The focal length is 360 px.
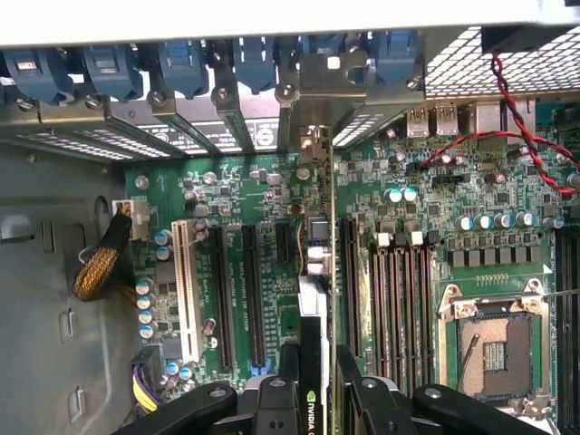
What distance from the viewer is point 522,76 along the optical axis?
0.163 meters

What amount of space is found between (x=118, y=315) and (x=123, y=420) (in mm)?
63

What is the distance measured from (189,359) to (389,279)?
13.4 cm

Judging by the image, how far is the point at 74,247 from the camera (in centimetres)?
17.5

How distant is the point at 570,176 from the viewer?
231 mm

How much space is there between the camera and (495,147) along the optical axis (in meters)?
0.221

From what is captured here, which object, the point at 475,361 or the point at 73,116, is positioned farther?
the point at 475,361

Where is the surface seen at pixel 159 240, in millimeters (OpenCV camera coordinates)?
(-79, 12, 218)

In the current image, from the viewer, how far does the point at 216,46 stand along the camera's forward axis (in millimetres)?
108

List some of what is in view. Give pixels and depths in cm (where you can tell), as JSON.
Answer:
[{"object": "gpu", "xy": [313, 308]}, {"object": "socket", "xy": [494, 344], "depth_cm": 23.5}]

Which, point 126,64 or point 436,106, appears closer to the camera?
point 126,64

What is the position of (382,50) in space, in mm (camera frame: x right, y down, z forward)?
(27, -49, 100)

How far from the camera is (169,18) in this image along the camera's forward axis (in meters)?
0.070

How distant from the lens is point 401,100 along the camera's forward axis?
0.116 m

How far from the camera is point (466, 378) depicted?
0.235 metres

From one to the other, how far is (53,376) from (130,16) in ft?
0.503

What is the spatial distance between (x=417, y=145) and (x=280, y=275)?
120 millimetres

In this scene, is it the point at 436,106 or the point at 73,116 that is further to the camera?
the point at 436,106
